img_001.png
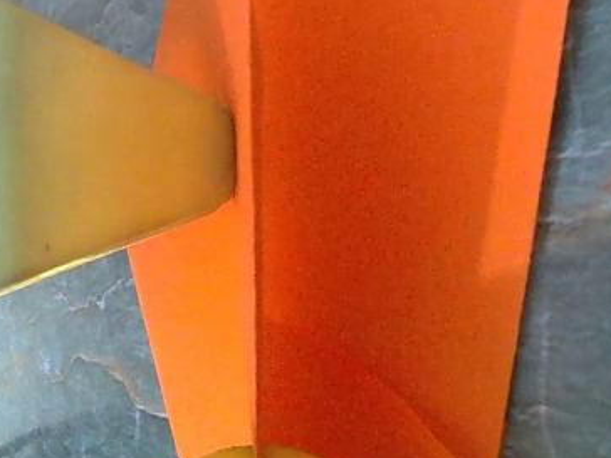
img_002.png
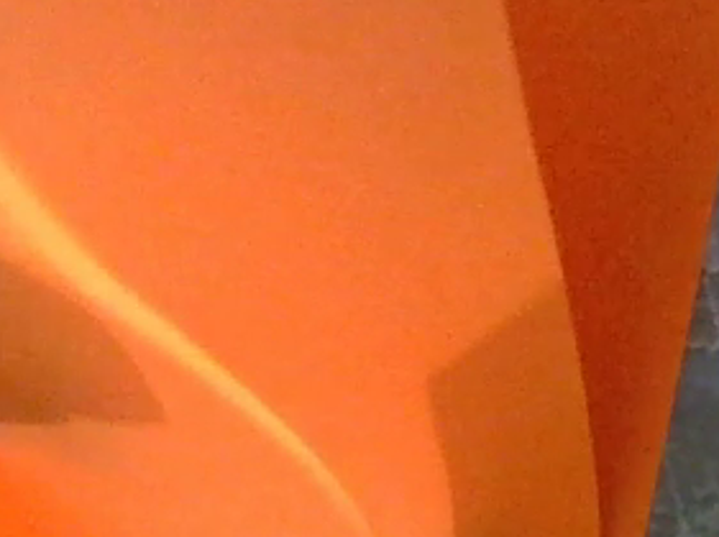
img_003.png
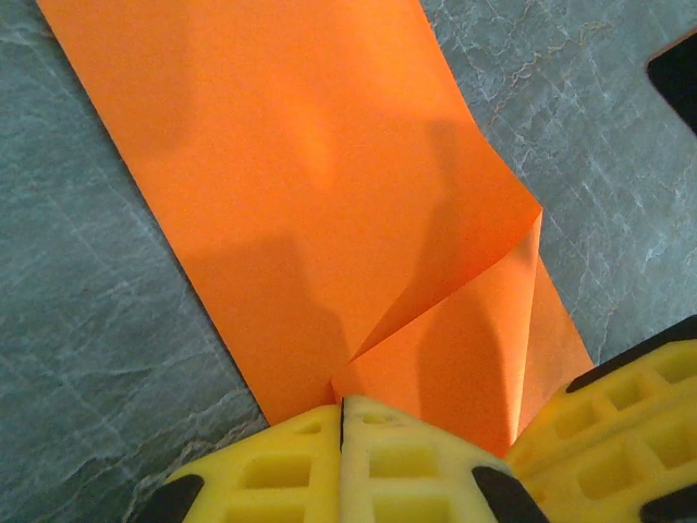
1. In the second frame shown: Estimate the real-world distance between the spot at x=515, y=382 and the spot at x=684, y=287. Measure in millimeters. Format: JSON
{"value_mm": 16}
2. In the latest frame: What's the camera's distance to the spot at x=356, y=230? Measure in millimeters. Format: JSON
{"value_mm": 105}
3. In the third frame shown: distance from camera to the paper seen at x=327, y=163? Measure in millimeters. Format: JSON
{"value_mm": 104}
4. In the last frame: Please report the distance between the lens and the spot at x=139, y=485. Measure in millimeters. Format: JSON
{"value_mm": 75}
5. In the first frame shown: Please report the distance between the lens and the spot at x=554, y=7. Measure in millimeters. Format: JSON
{"value_mm": 77}
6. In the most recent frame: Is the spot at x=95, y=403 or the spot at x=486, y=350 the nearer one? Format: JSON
{"value": "spot at x=95, y=403"}
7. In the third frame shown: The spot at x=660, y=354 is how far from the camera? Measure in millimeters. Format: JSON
{"value_mm": 95}
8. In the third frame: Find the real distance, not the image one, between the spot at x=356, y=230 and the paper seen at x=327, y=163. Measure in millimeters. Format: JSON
{"value_mm": 18}
